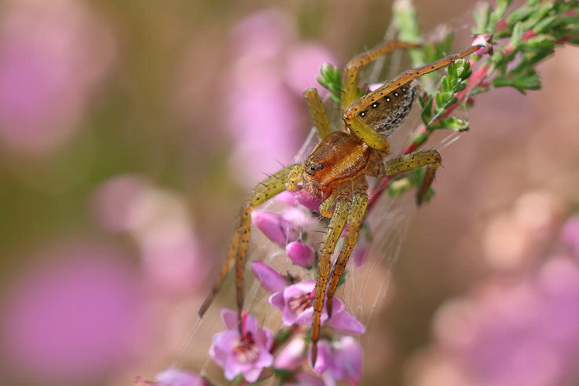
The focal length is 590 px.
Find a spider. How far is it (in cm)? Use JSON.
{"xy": [342, 170], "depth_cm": 4.2}
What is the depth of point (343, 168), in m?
0.042
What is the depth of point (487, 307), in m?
0.062
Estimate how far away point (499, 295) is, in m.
0.062
